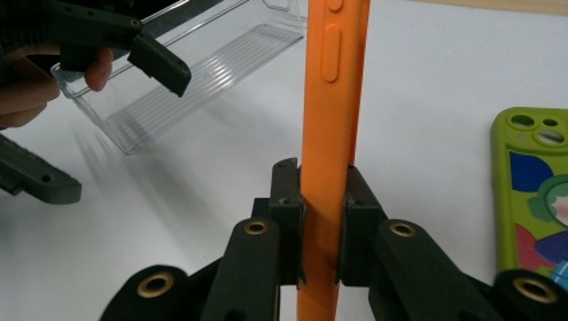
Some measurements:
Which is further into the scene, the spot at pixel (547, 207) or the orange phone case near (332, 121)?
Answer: The spot at pixel (547, 207) is deeper.
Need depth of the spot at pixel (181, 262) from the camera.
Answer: It's roughly 19.1 centimetres from the lens.
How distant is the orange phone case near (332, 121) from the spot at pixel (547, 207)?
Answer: 15.0 centimetres
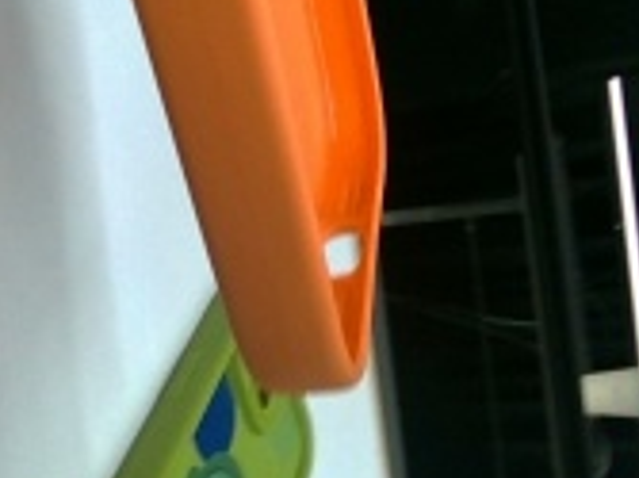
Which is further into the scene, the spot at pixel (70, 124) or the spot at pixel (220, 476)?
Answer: The spot at pixel (220, 476) is deeper.
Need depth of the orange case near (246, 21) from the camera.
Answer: It's roughly 9.0 centimetres from the lens.
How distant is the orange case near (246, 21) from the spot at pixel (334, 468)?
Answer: 29.9 centimetres
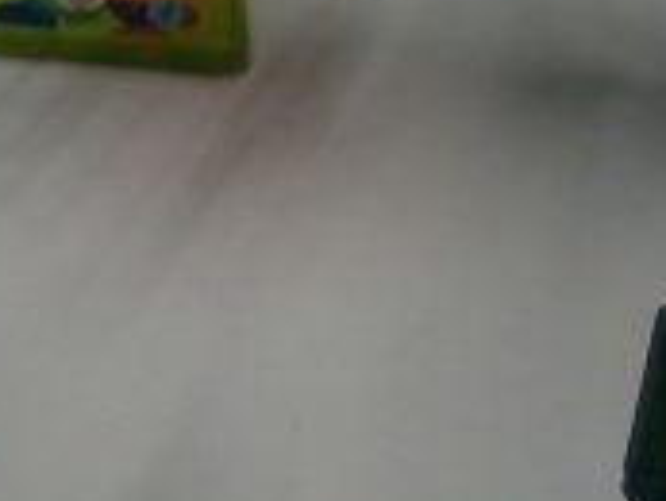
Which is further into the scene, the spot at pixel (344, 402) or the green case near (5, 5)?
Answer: The green case near (5, 5) is deeper.
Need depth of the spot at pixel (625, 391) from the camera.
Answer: It's roughly 29.7 centimetres from the lens.
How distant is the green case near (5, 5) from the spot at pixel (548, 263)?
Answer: 23.6 centimetres
